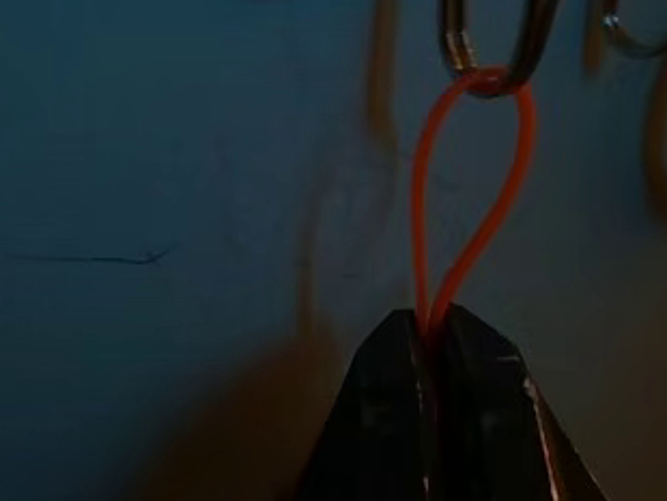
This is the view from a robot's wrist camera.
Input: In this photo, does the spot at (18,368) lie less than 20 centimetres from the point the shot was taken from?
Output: Yes.
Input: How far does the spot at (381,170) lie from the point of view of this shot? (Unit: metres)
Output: 0.129 metres.
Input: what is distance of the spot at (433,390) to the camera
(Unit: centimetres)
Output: 9.3 centimetres.
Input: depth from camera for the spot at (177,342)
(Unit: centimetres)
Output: 12.2 centimetres.
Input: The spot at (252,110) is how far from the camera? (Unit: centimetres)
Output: 11.2 centimetres.
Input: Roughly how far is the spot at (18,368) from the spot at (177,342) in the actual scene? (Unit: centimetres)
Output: 2.2 centimetres.
